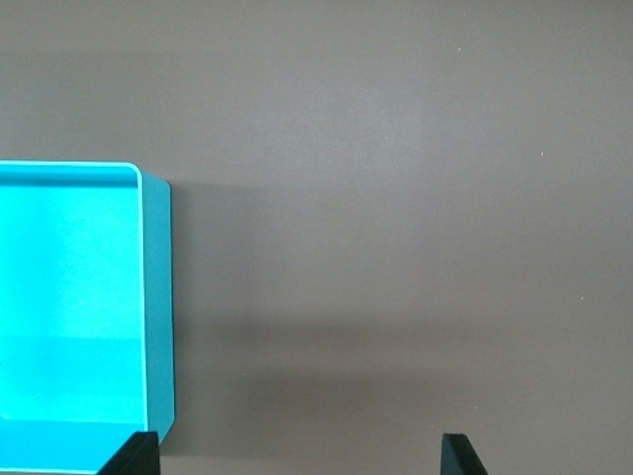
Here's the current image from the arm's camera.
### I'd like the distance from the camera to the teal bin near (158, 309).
approx. 52.0 cm

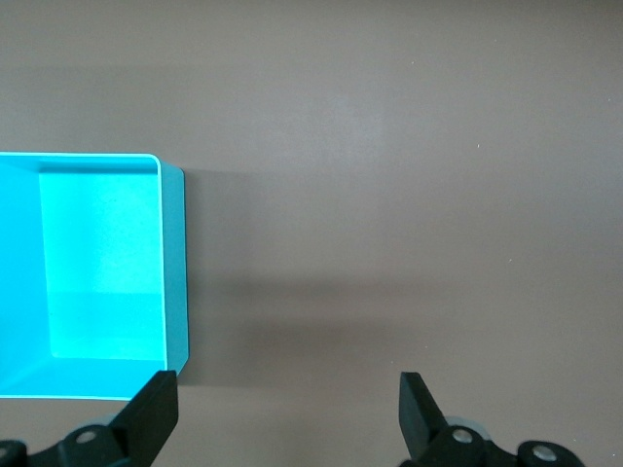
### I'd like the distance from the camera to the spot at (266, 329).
approx. 58.5 cm

